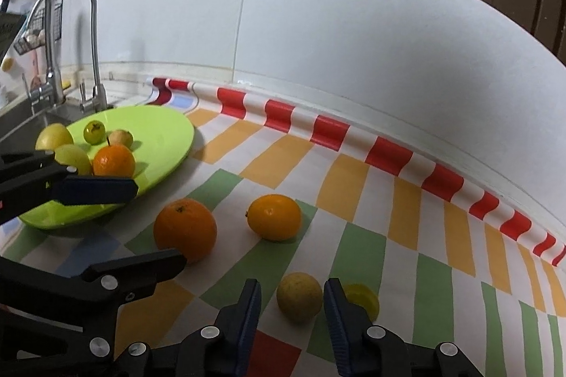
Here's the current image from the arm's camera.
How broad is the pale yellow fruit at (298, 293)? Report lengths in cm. 2.8 centimeters.
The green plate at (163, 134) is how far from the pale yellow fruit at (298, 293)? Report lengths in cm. 22.2 centimeters.
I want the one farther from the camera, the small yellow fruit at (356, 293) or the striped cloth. The striped cloth.
